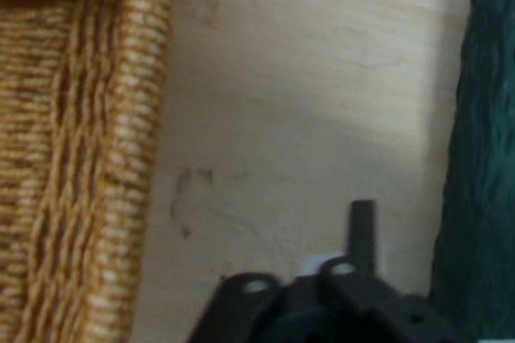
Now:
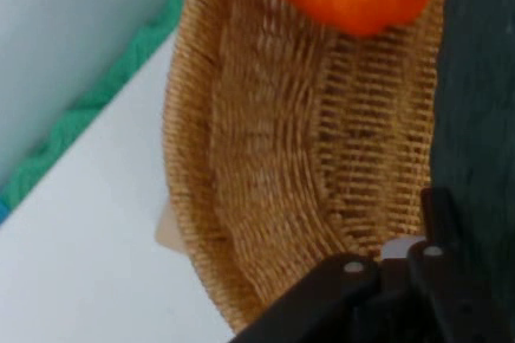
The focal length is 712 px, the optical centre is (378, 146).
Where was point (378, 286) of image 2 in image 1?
on the gripper
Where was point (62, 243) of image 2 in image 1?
out of view
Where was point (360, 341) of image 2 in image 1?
on the gripper
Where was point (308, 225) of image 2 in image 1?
out of view
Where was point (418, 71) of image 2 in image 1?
out of view
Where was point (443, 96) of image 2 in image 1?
moved
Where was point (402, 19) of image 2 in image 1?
out of view
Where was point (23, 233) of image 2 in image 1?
out of view
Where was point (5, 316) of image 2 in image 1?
out of view
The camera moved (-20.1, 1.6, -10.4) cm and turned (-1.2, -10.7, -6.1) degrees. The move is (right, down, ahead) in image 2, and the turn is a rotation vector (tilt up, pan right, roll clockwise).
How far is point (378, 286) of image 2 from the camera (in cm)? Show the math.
In image 1: it moves with the camera, so can't triangulate
Estimated depth ≈ 14.1 cm
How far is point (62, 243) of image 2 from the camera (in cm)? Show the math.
In image 1: out of view, so can't triangulate
Estimated depth ≈ 38.0 cm
